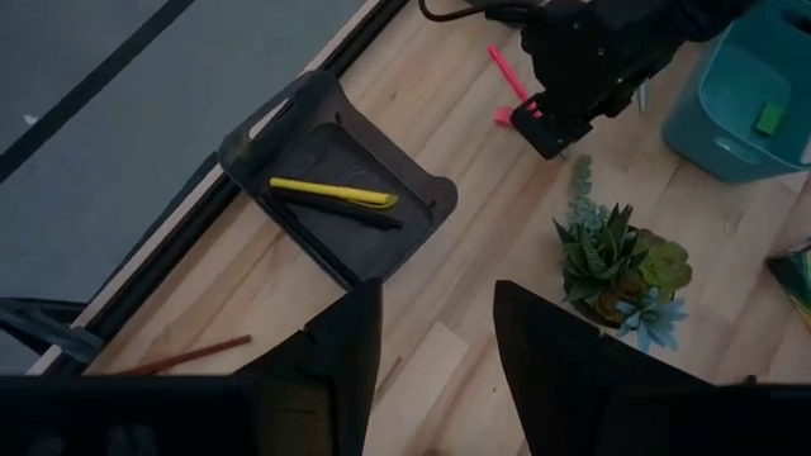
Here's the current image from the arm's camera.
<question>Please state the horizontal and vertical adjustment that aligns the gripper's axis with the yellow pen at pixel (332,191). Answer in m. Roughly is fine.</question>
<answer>Left: 0.09 meters and down: 0.05 meters</answer>
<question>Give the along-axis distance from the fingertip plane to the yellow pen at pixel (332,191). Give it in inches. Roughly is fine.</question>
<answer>13 inches</answer>
